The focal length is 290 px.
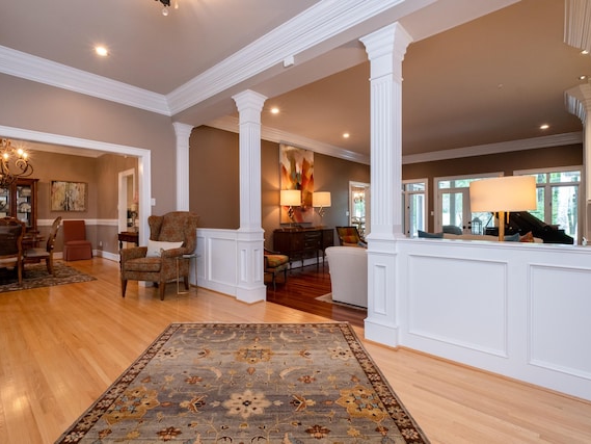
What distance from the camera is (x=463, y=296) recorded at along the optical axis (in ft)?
7.07

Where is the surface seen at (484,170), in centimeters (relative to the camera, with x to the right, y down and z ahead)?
(481, -133, 779)

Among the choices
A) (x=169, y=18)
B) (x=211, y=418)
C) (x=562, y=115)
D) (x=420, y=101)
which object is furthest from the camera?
(x=562, y=115)

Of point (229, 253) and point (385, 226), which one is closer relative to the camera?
point (385, 226)

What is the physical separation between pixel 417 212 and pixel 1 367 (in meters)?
9.29

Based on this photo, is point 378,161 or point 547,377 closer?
point 547,377

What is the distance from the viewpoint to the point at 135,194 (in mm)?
5995

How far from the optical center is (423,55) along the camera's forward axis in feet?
11.0

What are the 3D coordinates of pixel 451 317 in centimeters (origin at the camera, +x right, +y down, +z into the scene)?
(113, 70, 221)

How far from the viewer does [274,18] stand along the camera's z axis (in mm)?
2666

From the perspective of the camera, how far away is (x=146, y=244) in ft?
14.2

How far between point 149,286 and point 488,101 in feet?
19.5

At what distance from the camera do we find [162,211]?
4.39 meters

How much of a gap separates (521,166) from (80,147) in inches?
354

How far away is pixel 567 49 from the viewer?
10.8ft

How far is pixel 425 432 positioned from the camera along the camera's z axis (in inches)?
57.8

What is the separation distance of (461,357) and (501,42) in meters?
3.09

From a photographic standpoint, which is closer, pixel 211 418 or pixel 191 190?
pixel 211 418

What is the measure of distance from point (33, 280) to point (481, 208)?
6242 mm

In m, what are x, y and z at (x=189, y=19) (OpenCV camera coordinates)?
(-0.96, -1.83, 2.60)

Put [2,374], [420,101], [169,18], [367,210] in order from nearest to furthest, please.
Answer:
[2,374], [169,18], [420,101], [367,210]

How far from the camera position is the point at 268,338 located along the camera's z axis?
99.8 inches

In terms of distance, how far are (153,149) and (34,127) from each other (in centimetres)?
137
